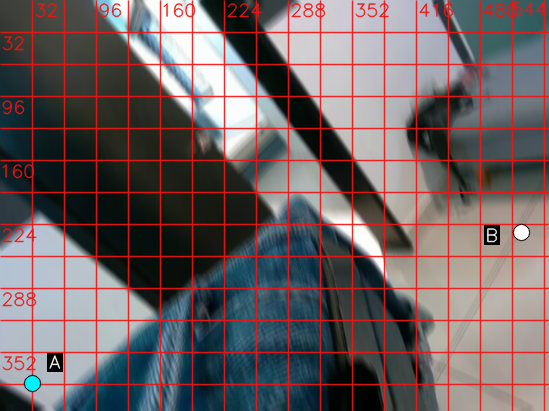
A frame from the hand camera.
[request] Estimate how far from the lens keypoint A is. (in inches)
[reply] 33.3 inches
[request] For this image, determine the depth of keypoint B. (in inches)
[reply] 46.4 inches
